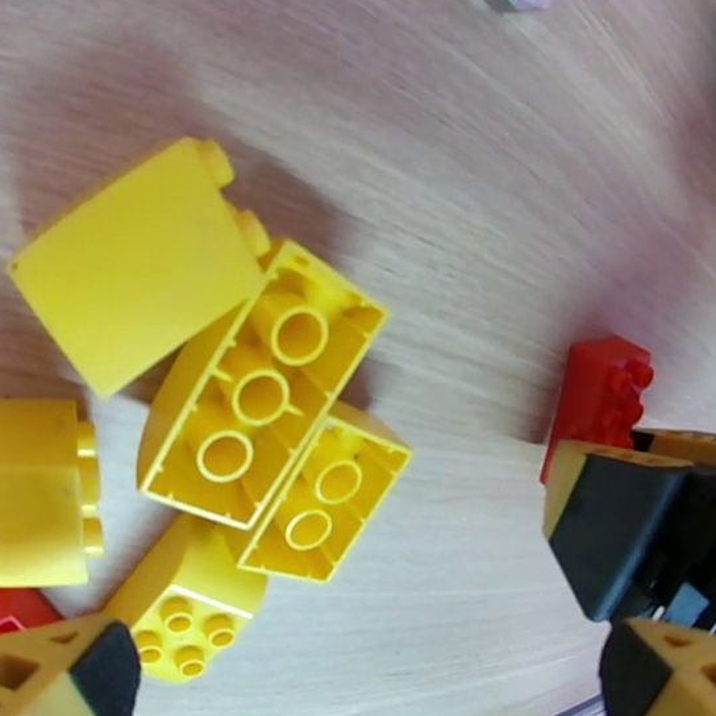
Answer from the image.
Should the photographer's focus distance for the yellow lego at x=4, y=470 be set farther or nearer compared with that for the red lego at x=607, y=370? nearer
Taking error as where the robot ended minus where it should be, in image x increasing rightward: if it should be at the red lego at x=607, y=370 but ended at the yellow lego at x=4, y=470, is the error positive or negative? negative
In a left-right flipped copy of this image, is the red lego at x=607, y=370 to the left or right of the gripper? left
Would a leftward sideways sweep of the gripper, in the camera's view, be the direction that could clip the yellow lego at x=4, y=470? yes
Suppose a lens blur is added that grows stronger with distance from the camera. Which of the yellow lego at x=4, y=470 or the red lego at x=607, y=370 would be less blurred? the yellow lego
